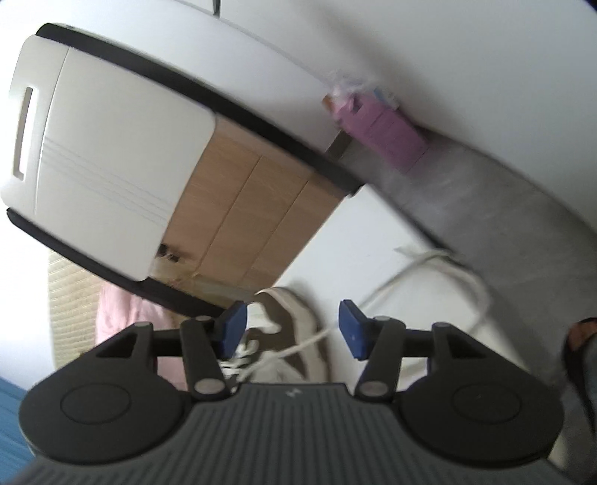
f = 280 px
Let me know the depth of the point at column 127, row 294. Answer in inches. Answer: Approximately 29.7 in.
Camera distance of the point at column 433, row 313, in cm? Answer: It's about 18.8 cm away.
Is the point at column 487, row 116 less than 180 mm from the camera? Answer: no
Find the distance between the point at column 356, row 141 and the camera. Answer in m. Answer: It's 1.131 m away.
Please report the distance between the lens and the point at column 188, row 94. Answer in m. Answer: The depth is 0.258 m.
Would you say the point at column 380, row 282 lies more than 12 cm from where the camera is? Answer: yes
